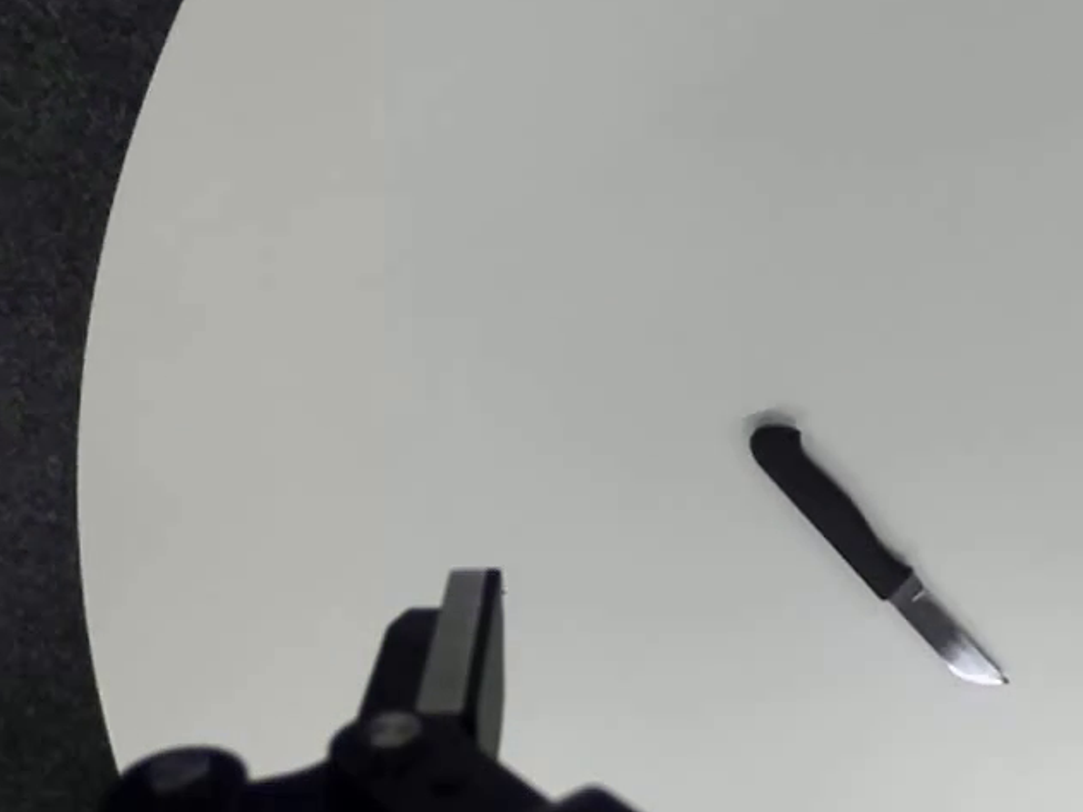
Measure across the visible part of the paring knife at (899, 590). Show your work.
Real size ~ 16.8 cm
Endpoints: (759, 424), (977, 682)
Size in the image = sqrt((977 - 759)**2 + (682 - 424)**2) = 338 px
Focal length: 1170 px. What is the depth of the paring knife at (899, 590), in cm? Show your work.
Distance from the camera = focal length * real size / size in the image = 1170 * 16.8 / 338 = 58.2 cm
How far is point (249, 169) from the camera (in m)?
0.54
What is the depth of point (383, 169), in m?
0.53
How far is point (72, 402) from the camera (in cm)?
137.2
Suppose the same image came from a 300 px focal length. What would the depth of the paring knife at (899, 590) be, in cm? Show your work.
Distance from the camera = focal length * real size / size in the image = 300 * 16.8 / 338 = 14.9 cm
